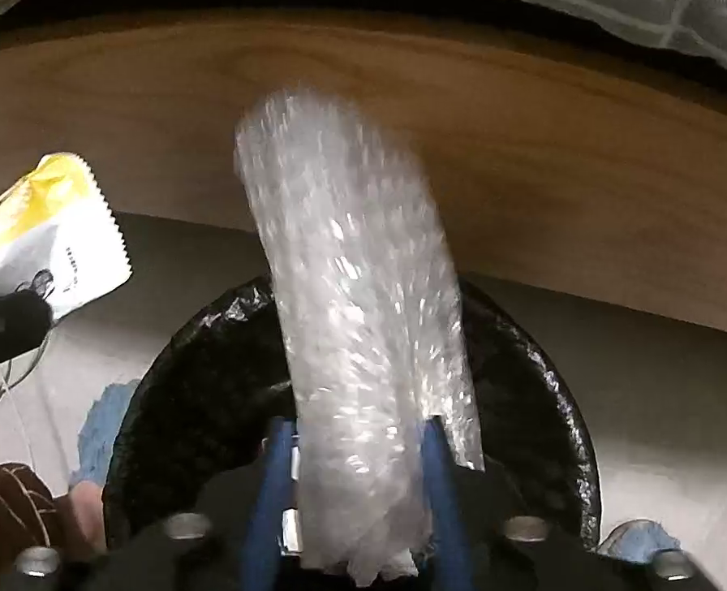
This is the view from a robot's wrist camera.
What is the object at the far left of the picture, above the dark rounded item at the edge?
It is a yellow and white packet with a serrated edge.
In terms of distance from the camera, by what margin does point (597,167) exceed point (19,226)? Reply in plain English.
It's 4.8 cm farther away.
Let me know whether the black-lined trash bin near (544,398) is farther from the camera than 40 cm.
no
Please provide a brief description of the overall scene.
A gripper with blue-edged fingers holds a piece of clear bubble wrap above a round bin fitted with a black liner. The bin stands on a pale floor beside a wooden panel. A yellow and white packet is visible on the left, and parts of blue footwear appear on either side of the bin.
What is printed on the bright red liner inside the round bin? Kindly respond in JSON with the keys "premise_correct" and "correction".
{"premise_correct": false, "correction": "The liner inside the round bin is black, not bright red, and no print is visible on it."}
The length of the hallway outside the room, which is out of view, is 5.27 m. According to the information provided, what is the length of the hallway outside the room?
The length is 5.27 m.
